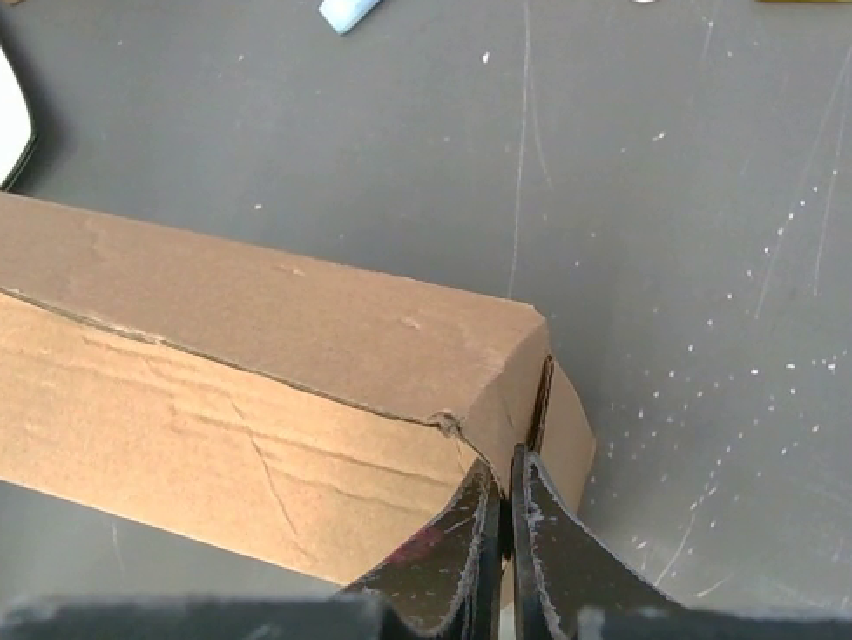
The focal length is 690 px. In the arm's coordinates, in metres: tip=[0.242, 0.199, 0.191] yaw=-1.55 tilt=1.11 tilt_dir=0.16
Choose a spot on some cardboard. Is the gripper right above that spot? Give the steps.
Cardboard: at (286, 410)
Where the gripper would land: (622, 499)
Offset right in the image ≈ -0.052 m
Offset up in the image ≈ 0.013 m
Image right, in the arm's axes = (cos(yaw), sin(yaw)) = (cos(-1.55), sin(-1.55)) = (0.021, -1.000)
Image up, in the arm's axes = (-sin(yaw), cos(yaw)) = (1.000, 0.021)
Move = offset right × image right + offset up × image up = -0.052 × (0.021, -1.000) + 0.013 × (1.000, 0.021) = (0.012, 0.052) m
New position = tip + move = (0.242, 0.199) + (0.012, 0.052) = (0.254, 0.251) m
Length of the move = √(0.012² + 0.052²) = 0.053 m
Lined up (within 0.02 m)? 0.053 ≥ 0.02, so no
